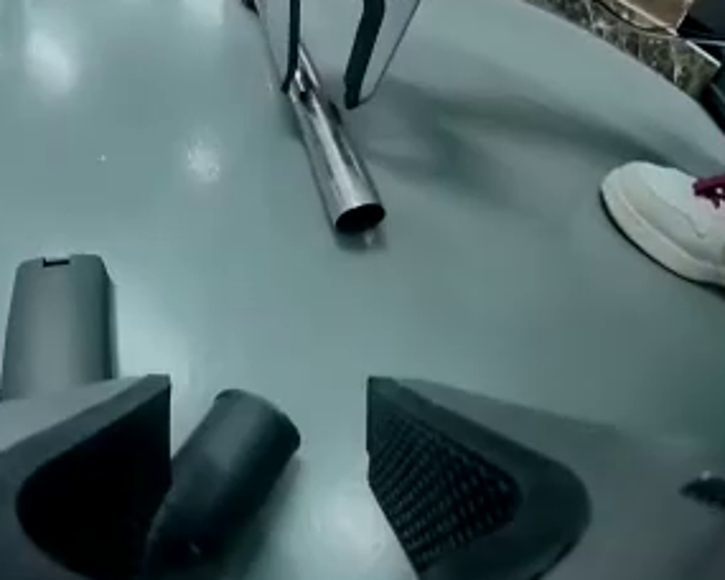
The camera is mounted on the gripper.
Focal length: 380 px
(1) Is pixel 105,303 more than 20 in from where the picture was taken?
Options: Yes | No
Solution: No
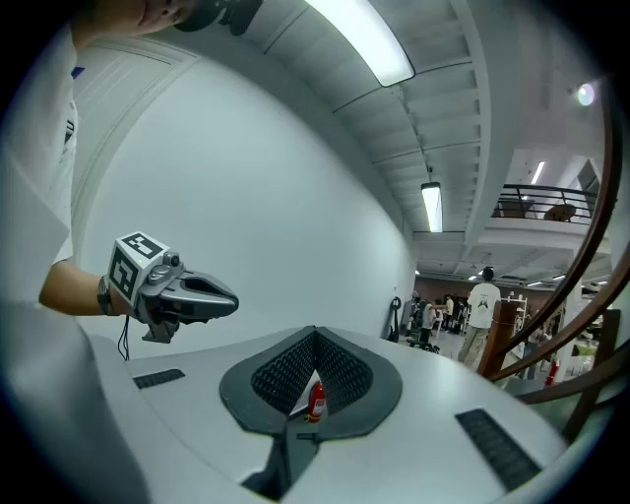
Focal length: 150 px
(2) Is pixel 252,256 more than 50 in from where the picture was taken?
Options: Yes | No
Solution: No
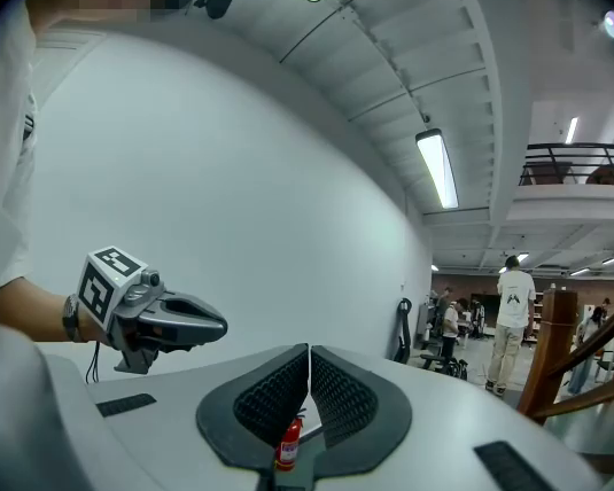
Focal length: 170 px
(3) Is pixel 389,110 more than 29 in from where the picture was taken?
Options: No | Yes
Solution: Yes
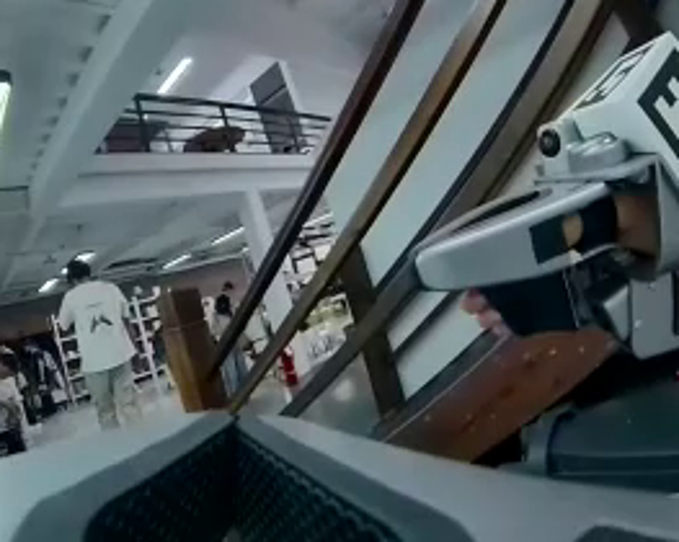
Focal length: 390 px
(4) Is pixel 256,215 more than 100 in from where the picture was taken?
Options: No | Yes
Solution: Yes
